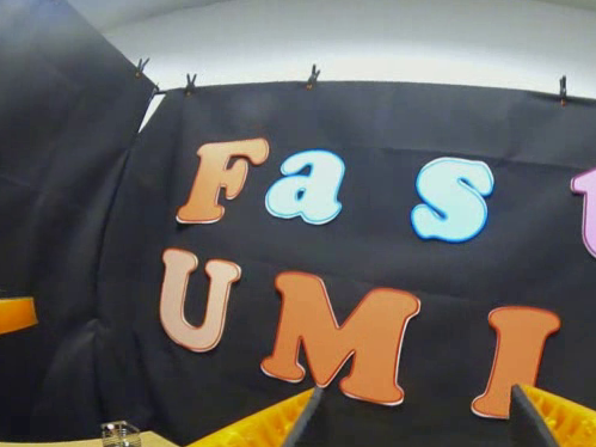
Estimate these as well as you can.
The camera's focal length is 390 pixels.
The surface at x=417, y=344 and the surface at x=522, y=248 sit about 32.2 centimetres from each other.
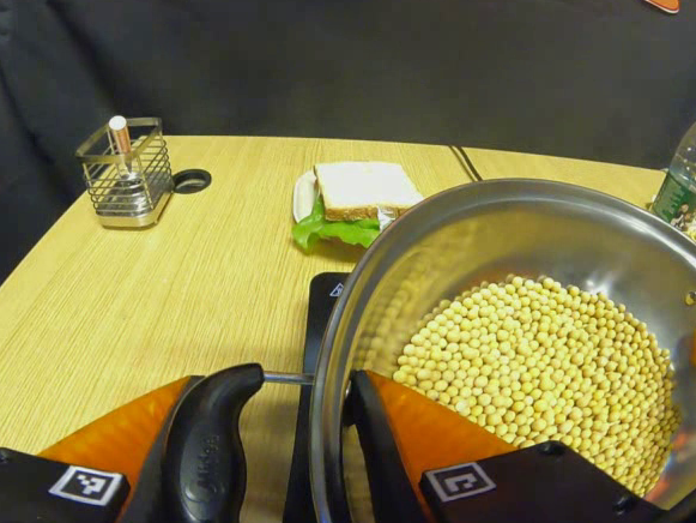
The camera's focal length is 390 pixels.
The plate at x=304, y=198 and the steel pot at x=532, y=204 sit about 24.2 centimetres from each other.
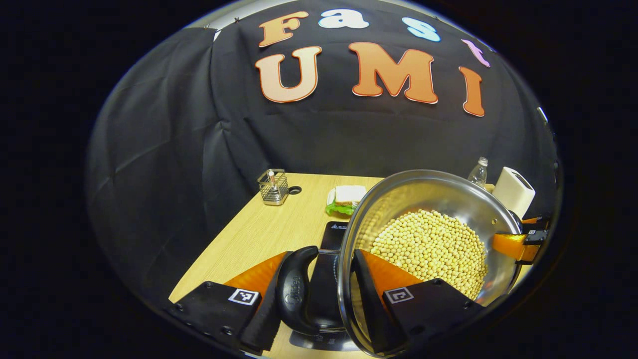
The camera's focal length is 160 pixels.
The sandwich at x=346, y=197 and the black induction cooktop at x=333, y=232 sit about 15.9 centimetres from each other.
